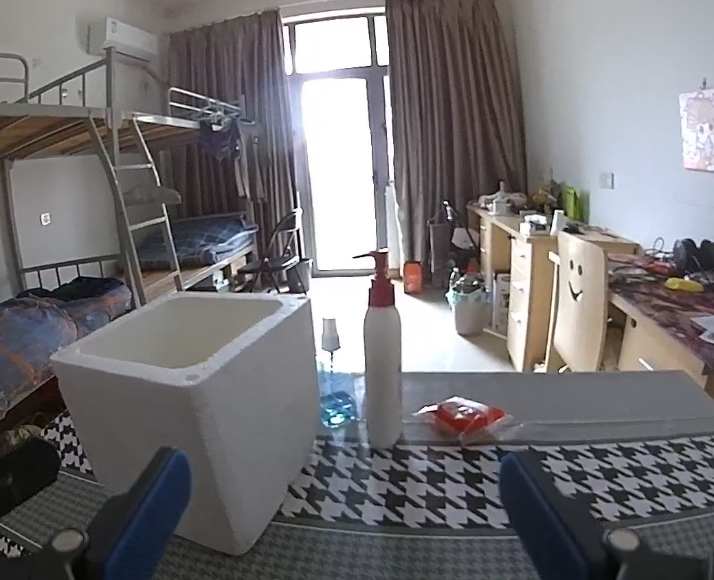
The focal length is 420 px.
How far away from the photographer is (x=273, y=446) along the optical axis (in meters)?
0.31

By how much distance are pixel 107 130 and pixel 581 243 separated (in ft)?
7.11

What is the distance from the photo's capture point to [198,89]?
11.742 feet

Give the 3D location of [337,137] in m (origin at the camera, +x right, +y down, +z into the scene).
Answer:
(-0.171, -1.431, 3.772)

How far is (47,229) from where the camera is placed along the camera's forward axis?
90.20 inches

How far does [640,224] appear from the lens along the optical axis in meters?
1.60

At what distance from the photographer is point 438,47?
129.03 inches

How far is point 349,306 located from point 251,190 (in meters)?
1.44

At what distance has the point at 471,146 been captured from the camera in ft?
11.47

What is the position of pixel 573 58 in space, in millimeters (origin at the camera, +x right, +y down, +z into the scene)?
(1326, -1471, 2068)

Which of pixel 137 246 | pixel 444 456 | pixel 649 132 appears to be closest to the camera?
pixel 444 456

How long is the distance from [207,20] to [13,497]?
4.53m

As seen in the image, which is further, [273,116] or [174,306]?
[273,116]

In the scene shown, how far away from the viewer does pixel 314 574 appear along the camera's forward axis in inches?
10.02

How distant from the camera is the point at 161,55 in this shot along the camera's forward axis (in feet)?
11.16

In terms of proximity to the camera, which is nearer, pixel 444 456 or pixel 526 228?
pixel 444 456

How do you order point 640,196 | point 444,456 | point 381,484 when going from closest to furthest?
point 381,484 < point 444,456 < point 640,196

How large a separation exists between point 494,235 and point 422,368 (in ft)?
3.22

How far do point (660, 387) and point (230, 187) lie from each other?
3855mm

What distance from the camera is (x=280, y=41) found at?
11.137ft

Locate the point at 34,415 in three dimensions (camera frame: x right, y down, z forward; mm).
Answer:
(-1465, 523, 1435)

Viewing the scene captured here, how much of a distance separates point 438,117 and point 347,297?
177.2cm

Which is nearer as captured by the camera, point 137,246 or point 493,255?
point 493,255
